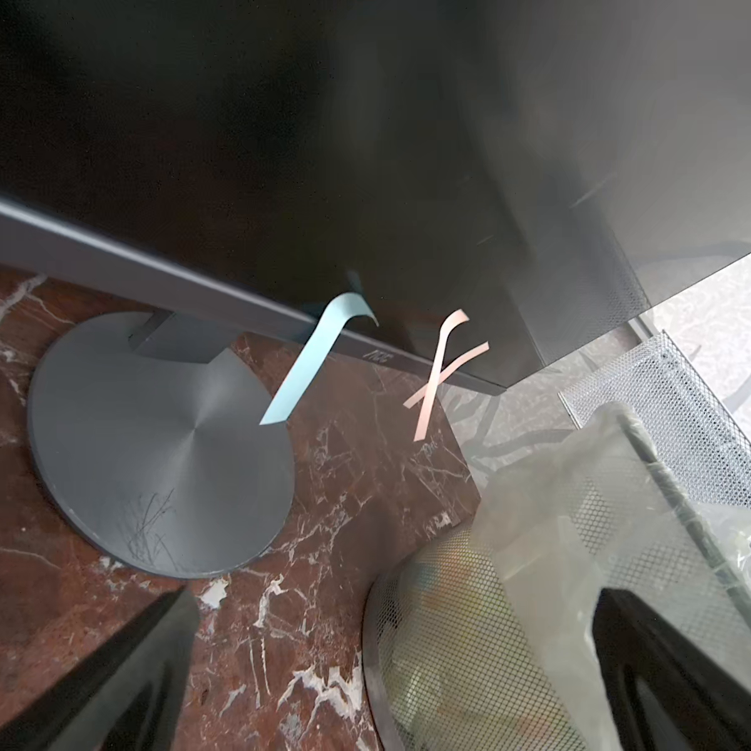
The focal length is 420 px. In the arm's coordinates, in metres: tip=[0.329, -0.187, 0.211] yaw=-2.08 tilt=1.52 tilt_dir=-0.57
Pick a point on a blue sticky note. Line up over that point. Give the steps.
Blue sticky note: at (348, 306)
Going straight down, the gripper lands: below the picture
Offset right in the picture ≈ -0.029 m
Offset up in the picture ≈ 0.110 m
Picture right, in the arm's axes = (cos(yaw), sin(yaw)) = (cos(-2.08), sin(-2.08)) = (-0.487, -0.873)
Picture up, in the arm's axes = (-sin(yaw), cos(yaw)) = (0.873, -0.487)
Move = offset right · picture right + offset up · picture up = -0.029 · (-0.487, -0.873) + 0.110 · (0.873, -0.487) = (0.110, -0.028) m
New position = tip + move = (0.329, -0.187) + (0.110, -0.028) = (0.439, -0.215) m
Distance to move = √(0.110² + (-0.028)²) = 0.114 m
Lined up to begin with (within 0.02 m)? 0.114 ≥ 0.02, so no
